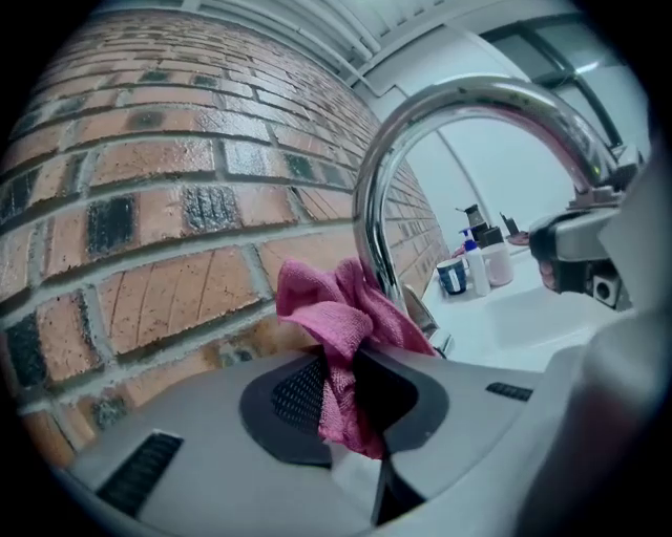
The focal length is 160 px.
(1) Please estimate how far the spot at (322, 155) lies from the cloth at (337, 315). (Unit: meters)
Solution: 0.266 m
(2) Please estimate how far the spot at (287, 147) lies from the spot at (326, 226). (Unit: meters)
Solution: 0.128 m
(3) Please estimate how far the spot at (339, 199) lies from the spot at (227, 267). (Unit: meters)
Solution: 0.186 m
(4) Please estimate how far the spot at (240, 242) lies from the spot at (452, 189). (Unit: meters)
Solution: 1.499 m
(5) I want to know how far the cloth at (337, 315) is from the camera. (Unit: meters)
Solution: 0.095 m
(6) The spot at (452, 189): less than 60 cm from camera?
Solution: no
